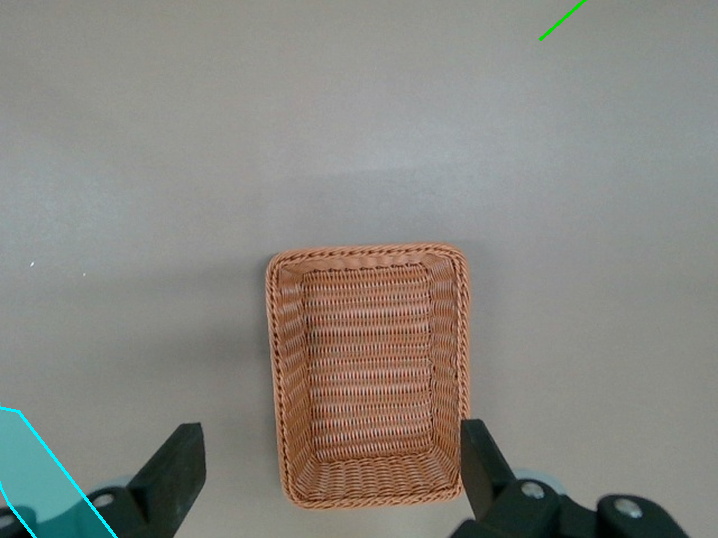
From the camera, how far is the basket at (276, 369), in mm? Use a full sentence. The depth of the basket at (276, 369) is 530 mm.
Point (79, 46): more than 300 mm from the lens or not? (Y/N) Y
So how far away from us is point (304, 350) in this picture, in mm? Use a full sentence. In this image, the depth of point (304, 350) is roughly 581 mm.
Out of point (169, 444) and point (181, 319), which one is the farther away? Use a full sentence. In terms of distance to the camera, between point (169, 444) and point (181, 319) the larger belongs to point (181, 319).
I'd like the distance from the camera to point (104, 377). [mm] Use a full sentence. The camera depth at point (104, 377) is 588 mm.
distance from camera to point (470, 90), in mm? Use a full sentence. Point (470, 90) appears at a camera distance of 550 mm.
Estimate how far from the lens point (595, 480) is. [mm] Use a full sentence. The estimated depth of point (595, 480) from the camera is 629 mm.
